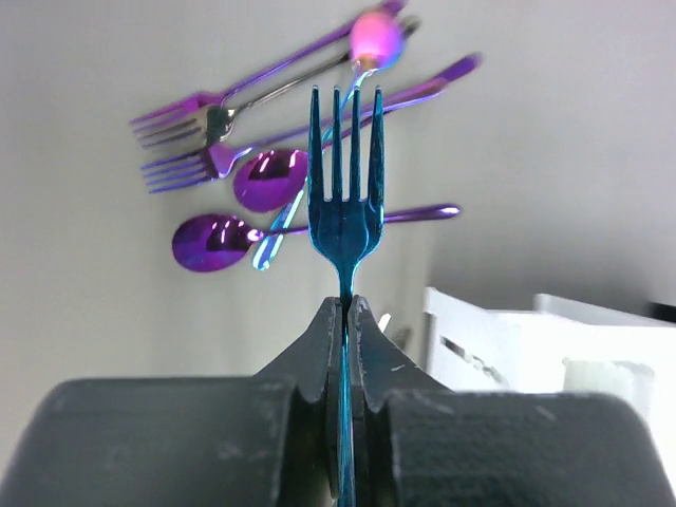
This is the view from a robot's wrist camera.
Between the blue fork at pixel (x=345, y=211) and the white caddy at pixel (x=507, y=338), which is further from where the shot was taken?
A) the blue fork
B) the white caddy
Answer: B) the white caddy
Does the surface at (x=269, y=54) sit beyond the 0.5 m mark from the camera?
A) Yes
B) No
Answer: B) No
